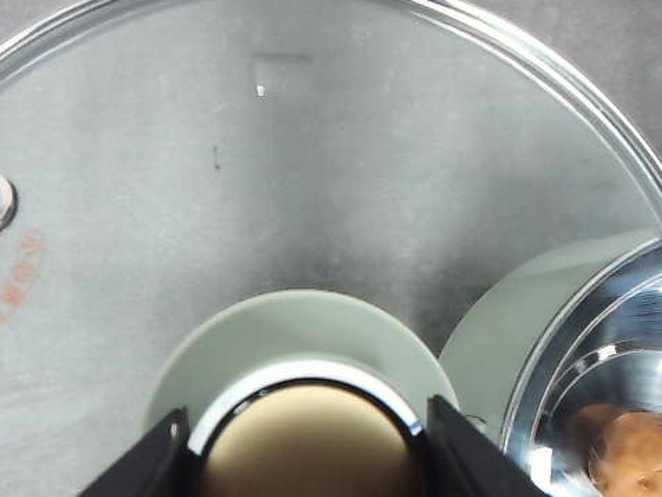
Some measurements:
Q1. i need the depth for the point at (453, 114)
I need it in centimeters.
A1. 41.2 centimeters

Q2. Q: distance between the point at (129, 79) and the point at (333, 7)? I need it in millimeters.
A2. 139 millimeters

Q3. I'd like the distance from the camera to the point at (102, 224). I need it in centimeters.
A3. 38.5 centimeters

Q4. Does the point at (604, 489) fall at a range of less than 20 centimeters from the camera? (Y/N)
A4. N

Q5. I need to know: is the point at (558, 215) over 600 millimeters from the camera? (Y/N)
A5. N

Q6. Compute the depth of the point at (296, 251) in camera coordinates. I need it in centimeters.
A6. 39.2 centimeters

